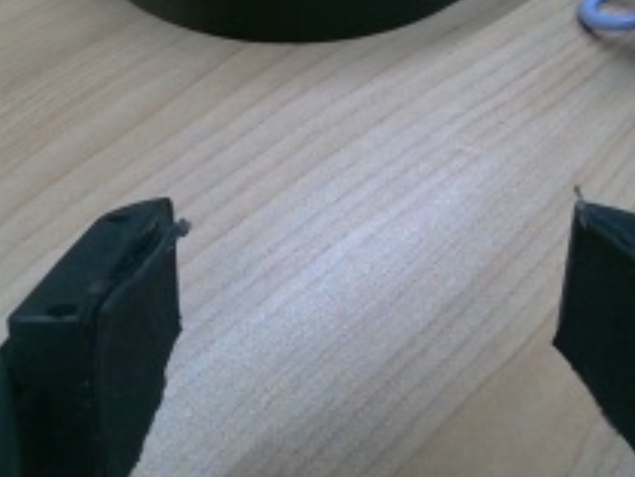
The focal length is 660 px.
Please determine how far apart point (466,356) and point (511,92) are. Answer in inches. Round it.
Approximately 3 inches.
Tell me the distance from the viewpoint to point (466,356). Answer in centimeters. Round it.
About 14 centimeters.
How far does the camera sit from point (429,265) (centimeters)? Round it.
Estimated at 15 centimeters.
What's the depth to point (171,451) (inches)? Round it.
I'd estimate 5 inches.
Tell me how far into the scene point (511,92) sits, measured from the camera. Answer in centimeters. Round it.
The depth is 18 centimeters.
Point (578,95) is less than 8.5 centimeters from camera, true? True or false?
false
